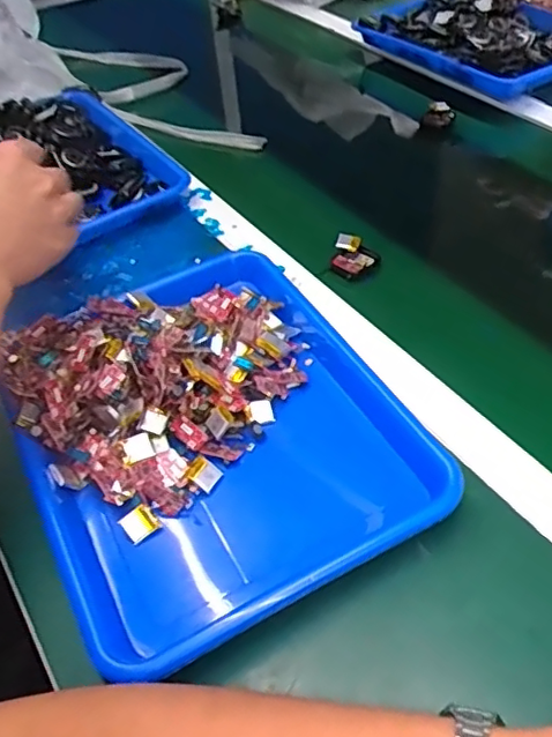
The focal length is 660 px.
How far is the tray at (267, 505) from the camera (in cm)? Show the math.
Edge pixels: (86, 647), (442, 446)
Actual size ≈ 30.6 cm
Size in the image = √((442 − 86)² + (647 − 446)²) = 409 px
Depth = focal length × actual size / size in the image = 660 × 30.6 / 409 = 49.4 cm
